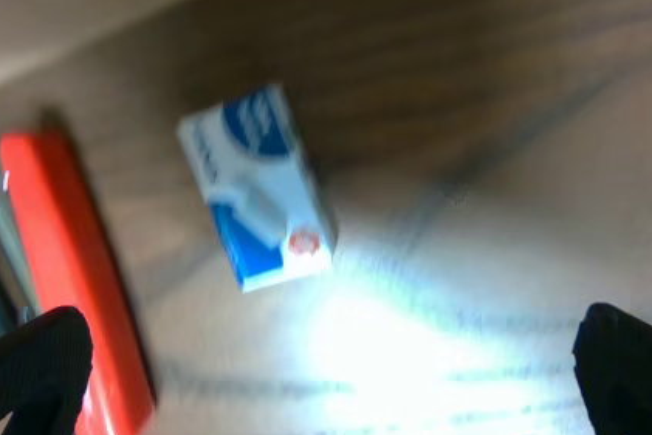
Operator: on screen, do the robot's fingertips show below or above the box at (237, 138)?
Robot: below
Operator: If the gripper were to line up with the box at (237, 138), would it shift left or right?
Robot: left
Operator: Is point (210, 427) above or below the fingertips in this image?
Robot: below
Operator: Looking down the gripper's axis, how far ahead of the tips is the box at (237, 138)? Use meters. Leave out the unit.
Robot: 0.061
